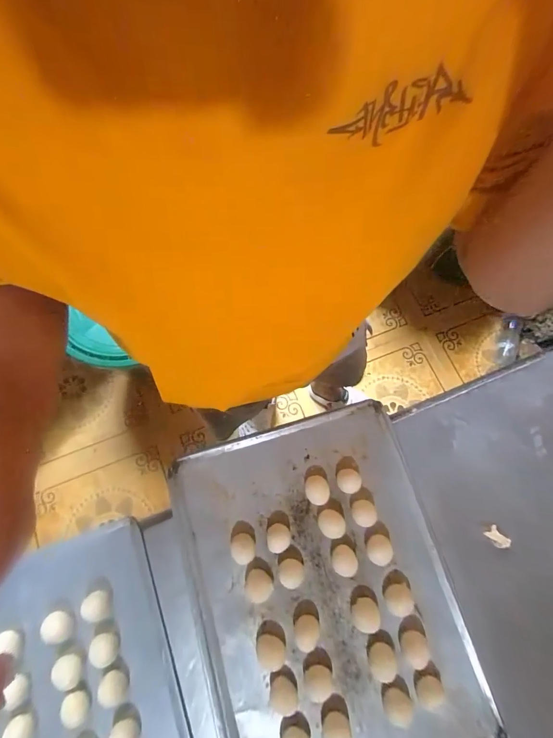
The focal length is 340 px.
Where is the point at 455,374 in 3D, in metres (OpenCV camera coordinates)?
(0.771, 0.022, 1.449)

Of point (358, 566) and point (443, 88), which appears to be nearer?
point (443, 88)

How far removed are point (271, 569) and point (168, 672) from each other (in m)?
0.21

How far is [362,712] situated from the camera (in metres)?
0.43

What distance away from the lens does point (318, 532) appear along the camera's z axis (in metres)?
0.48

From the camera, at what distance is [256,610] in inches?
18.20

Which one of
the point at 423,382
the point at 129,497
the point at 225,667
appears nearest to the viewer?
the point at 225,667

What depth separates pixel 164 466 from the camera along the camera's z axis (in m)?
1.37

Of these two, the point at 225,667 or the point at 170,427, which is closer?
the point at 225,667

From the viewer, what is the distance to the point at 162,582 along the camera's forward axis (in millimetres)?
496

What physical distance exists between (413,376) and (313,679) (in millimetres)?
1237

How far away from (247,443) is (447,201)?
407 mm

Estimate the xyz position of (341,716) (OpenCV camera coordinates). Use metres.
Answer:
(0.083, 0.445, 0.430)

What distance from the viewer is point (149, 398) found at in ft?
4.62

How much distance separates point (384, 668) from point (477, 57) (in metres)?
0.61

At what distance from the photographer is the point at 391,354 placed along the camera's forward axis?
1514mm

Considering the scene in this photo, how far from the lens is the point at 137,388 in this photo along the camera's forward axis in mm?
1407

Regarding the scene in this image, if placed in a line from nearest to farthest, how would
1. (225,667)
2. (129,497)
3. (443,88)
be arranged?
1. (443,88)
2. (225,667)
3. (129,497)

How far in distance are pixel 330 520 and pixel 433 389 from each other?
1139 millimetres

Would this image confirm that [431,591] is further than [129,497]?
No

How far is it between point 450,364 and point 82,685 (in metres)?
1.51

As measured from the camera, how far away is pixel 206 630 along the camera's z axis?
45.2 cm

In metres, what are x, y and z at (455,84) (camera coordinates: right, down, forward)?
(0.098, -0.156, 0.184)
